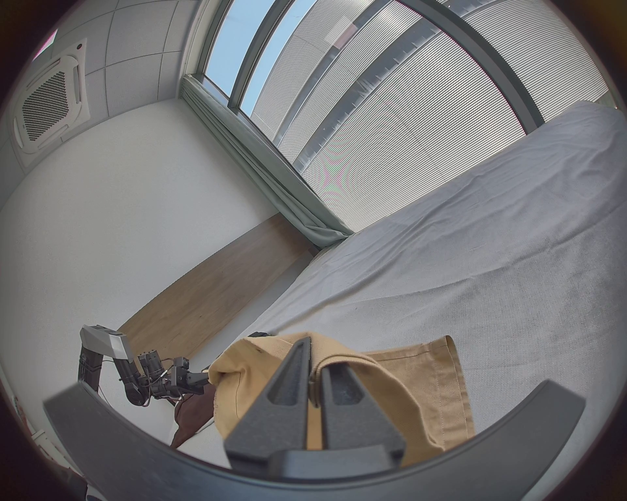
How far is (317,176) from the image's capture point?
3.674 ft

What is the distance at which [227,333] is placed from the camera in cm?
87.3

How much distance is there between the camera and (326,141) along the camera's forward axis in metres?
0.990

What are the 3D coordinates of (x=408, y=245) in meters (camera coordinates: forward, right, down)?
(0.457, 0.281, -0.018)

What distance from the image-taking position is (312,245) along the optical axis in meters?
1.420

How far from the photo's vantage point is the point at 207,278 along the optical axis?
93.0 cm

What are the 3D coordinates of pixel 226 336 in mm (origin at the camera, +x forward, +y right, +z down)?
(865, -501, 496)

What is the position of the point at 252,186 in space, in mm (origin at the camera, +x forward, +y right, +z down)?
(1349, -508, -556)

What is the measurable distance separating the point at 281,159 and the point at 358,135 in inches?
21.85

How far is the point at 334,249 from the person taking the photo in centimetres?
112.5

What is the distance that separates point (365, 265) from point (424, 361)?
0.418 meters

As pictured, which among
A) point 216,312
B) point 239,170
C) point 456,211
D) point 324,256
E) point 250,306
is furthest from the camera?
point 239,170

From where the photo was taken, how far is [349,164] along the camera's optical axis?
96.7 cm

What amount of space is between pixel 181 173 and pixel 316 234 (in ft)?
3.838

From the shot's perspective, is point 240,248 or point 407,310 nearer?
point 407,310

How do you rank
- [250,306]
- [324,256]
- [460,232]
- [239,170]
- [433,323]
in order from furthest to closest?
[239,170] → [324,256] → [250,306] → [460,232] → [433,323]

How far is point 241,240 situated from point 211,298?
0.439 meters

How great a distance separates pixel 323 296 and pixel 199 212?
1.055 m

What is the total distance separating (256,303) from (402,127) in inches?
52.56

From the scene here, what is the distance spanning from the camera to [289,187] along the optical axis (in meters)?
1.176

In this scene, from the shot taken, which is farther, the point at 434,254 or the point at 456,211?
the point at 456,211

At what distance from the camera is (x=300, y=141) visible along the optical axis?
108.3cm

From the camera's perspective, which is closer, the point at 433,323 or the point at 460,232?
the point at 433,323
